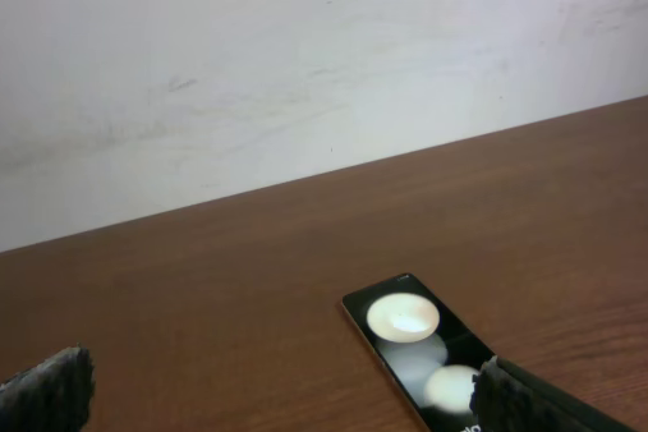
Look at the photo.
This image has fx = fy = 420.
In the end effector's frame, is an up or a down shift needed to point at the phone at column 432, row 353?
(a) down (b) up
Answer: a
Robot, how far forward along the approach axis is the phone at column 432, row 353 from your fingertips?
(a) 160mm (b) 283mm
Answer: a
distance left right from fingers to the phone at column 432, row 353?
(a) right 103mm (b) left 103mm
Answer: a
